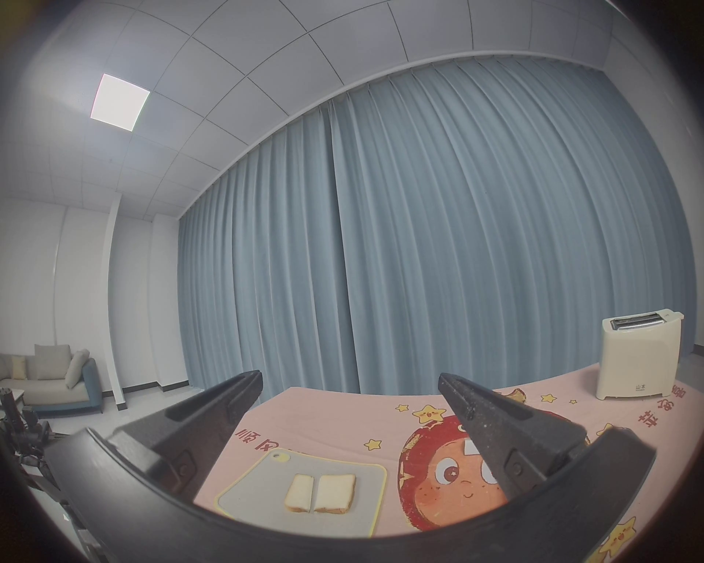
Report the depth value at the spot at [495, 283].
approximately 765 mm
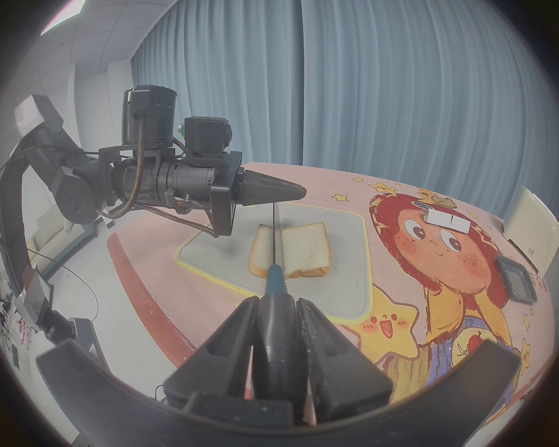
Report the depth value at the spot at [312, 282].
approximately 152 mm
